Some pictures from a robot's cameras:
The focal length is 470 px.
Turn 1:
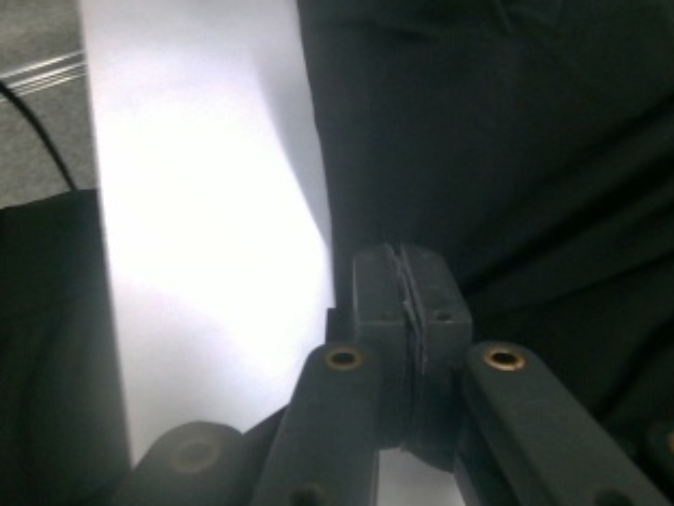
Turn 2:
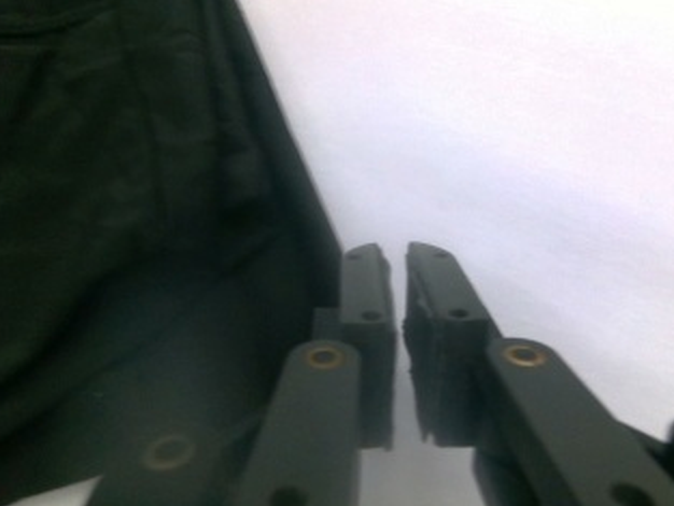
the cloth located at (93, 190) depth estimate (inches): 7
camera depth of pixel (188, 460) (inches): 2
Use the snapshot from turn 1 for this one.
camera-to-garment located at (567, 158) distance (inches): 5
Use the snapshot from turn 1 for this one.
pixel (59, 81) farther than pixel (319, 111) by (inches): 40
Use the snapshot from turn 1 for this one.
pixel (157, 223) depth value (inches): 6
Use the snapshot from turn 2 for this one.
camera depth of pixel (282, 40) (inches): 7
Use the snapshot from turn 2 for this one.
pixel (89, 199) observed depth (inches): 7
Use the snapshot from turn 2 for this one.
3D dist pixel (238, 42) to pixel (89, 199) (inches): 3
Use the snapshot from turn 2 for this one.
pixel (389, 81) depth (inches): 7
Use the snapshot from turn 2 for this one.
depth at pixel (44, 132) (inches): 7
